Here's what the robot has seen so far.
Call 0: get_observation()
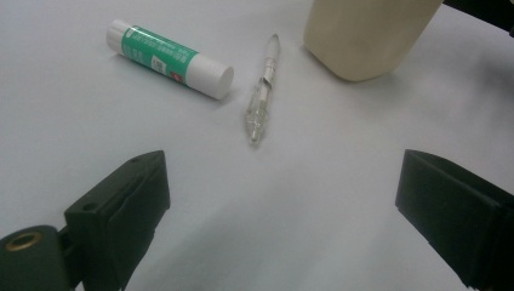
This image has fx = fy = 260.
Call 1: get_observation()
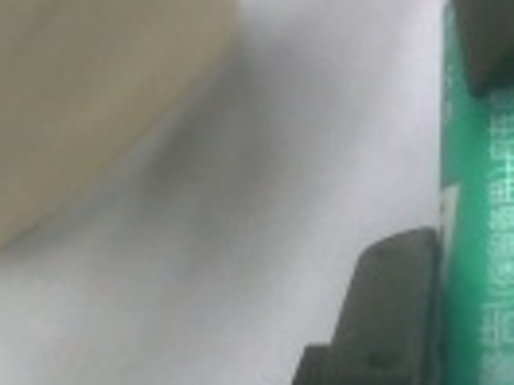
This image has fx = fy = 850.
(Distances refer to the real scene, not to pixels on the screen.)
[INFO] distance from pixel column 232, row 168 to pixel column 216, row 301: 3 cm.
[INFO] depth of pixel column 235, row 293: 16 cm.
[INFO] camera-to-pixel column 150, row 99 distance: 16 cm.
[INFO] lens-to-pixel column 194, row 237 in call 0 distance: 13 cm.
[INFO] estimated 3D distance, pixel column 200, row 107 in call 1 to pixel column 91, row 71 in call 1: 4 cm.
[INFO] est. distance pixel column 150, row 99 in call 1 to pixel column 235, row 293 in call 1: 4 cm.
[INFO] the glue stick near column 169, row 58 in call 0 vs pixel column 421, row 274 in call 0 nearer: Pixel column 421, row 274 in call 0.
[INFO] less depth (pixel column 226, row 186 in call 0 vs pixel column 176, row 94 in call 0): Pixel column 226, row 186 in call 0.
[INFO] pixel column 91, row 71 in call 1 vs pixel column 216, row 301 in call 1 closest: Pixel column 91, row 71 in call 1.
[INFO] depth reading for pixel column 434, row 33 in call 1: 18 cm.
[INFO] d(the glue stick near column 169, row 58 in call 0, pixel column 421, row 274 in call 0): 20 cm.
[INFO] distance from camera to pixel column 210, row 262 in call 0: 12 cm.
